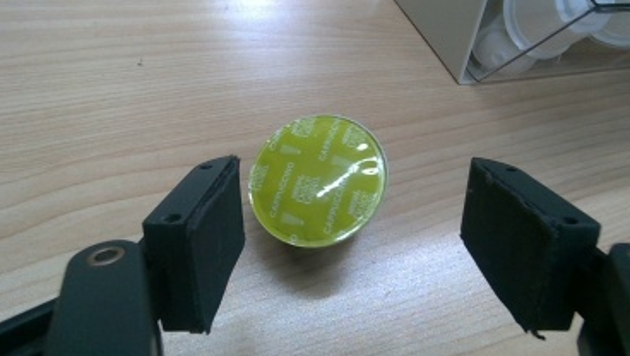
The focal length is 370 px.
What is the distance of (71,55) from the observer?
0.22 m

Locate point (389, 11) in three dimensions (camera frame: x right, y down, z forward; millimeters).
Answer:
(58, -129, 288)

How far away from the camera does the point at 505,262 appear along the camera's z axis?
86 millimetres

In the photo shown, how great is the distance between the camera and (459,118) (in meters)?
0.22

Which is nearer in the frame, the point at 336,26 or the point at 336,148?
the point at 336,148

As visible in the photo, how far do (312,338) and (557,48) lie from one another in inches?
8.01

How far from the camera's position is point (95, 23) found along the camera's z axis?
0.24m

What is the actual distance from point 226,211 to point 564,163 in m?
0.20

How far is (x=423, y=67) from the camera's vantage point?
0.816 feet

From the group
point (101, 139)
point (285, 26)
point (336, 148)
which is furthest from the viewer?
point (285, 26)

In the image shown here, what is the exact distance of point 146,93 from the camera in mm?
205

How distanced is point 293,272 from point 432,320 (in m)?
0.06

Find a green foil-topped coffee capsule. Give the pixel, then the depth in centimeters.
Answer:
(320, 180), 13.5 centimeters

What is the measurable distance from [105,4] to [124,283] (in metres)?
0.25

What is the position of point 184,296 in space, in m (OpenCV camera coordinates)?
(-0.026, 0.024, 0.076)

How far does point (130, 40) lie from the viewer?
0.23 meters

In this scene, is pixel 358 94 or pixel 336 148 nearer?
pixel 336 148

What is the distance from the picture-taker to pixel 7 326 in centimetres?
6.3
